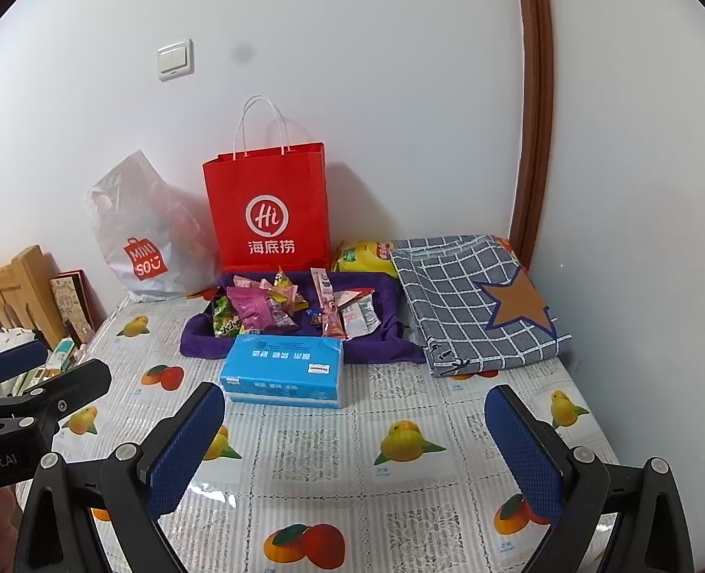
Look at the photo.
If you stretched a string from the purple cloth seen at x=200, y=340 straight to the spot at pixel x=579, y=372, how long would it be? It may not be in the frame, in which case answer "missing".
Roughly 28.3 inches in a straight line.

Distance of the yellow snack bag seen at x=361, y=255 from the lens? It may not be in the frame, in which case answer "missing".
Its depth is about 25.7 inches.

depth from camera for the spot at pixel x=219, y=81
Its depth is about 20.5 inches.

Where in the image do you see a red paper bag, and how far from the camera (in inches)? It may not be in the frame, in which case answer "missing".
x=266, y=209, 22.0 inches

